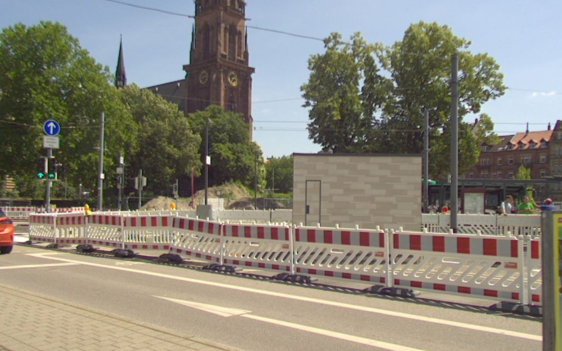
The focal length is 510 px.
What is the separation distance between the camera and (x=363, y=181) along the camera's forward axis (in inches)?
577

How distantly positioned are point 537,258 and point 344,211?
764 cm

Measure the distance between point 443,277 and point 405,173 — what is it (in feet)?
15.2

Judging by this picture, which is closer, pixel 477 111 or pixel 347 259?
pixel 347 259

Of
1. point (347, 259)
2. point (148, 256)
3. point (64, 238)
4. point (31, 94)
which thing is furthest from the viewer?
point (31, 94)

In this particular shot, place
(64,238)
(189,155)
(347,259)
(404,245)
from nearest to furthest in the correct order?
(404,245) → (347,259) → (64,238) → (189,155)

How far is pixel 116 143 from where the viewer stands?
5692 cm

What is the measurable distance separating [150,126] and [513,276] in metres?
56.1

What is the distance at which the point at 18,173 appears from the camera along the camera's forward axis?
61.3m

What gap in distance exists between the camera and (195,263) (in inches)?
560

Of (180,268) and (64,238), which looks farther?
(64,238)

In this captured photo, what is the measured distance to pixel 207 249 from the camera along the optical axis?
17931mm

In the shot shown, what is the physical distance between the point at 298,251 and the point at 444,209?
764cm

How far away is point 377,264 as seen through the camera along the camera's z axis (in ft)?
46.1

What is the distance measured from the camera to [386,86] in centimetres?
6169

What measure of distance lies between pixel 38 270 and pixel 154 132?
54131 millimetres

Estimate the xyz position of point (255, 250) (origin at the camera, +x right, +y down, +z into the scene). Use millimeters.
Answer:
(-894, 2545, 17725)

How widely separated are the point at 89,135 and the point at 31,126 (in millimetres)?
6074

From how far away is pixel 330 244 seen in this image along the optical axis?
9.66m

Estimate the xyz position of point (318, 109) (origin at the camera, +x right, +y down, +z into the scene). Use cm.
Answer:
(383, -664, 5311)

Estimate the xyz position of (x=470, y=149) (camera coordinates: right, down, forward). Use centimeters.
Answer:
(1934, -260, 5240)

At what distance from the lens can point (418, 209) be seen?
14.5 metres

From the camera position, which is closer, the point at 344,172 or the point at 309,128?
the point at 344,172
